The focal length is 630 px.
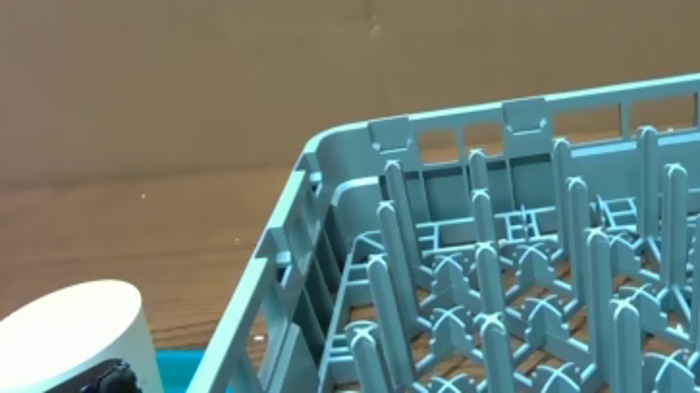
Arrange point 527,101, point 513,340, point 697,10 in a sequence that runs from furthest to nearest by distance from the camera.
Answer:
1. point 697,10
2. point 527,101
3. point 513,340

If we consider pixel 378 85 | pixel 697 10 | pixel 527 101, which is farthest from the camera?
pixel 378 85

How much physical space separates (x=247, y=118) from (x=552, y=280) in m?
0.395

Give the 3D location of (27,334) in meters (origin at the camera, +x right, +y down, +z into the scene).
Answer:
(-0.155, 0.067, 0.331)

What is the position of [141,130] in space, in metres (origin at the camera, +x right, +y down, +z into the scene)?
(-0.222, -0.073, 0.711)

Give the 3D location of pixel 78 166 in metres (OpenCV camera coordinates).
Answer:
(-0.305, -0.035, 0.757)

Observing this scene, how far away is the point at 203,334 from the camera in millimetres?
446

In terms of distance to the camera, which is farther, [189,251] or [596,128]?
[189,251]

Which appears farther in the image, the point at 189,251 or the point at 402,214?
the point at 189,251

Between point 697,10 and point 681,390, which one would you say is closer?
point 681,390

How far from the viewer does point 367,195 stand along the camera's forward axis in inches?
17.83

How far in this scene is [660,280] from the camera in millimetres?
356

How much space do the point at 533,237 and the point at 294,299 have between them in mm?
184

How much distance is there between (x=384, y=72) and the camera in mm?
610

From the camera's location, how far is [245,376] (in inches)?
10.83

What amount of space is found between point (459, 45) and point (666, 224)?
0.293m

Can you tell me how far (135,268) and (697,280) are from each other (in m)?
0.436

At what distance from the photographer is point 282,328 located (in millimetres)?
323

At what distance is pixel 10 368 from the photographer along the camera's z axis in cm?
30.9

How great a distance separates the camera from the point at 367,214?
1.500 feet

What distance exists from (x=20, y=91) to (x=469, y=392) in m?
0.624

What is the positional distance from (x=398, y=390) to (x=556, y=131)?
0.724 feet

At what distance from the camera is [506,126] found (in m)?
0.426
